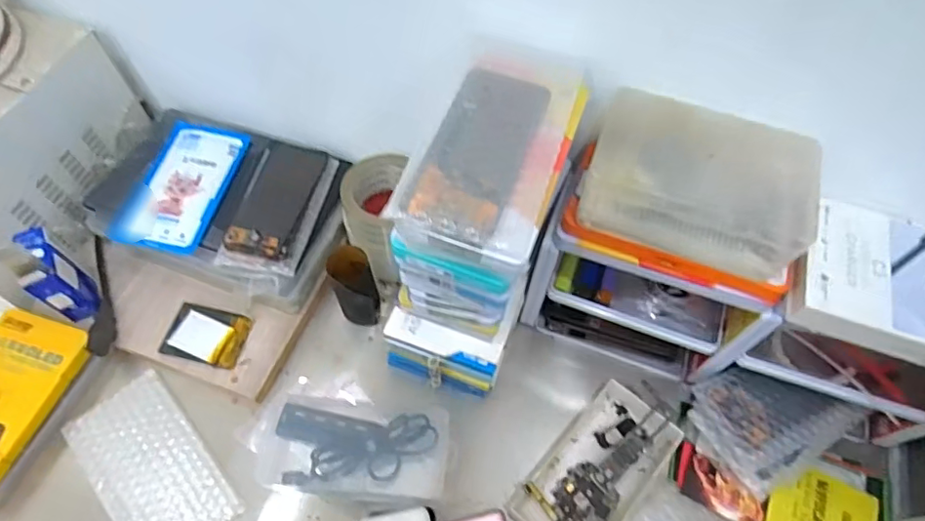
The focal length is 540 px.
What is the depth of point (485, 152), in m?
0.408
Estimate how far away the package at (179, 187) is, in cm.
65.2
